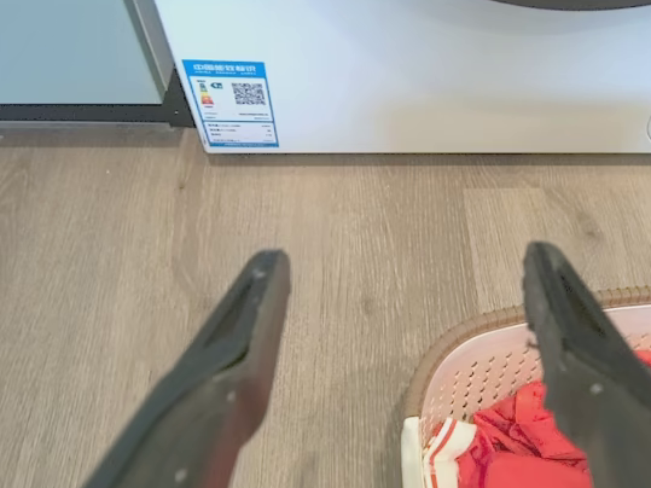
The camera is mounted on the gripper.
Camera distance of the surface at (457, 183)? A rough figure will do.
0.60 m
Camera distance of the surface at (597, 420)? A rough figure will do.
0.07 m
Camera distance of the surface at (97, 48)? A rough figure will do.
0.50 m
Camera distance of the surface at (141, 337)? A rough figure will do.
0.54 m
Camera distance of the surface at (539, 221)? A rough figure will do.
0.57 m
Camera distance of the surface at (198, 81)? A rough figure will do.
0.51 m
